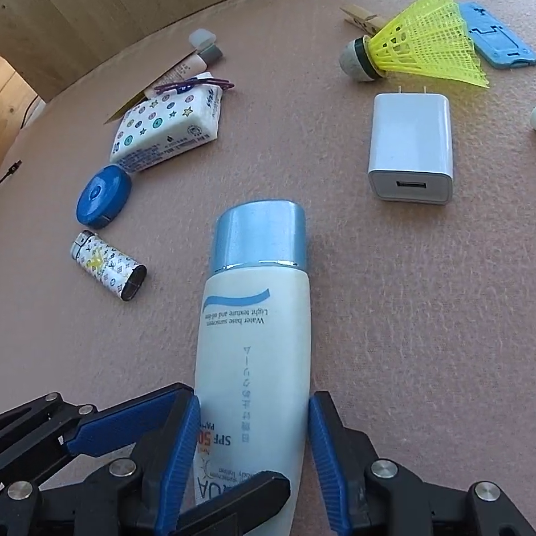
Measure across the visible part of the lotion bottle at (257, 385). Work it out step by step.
Real size: about 4.1 cm
Edge pixels: (194, 383), (309, 388)
Size in pixels = sqrt((309 - 194)^2 + (388 - 383)^2) = 115 px
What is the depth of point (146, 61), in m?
0.309
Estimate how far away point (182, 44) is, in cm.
28.3
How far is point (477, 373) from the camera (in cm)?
10.3
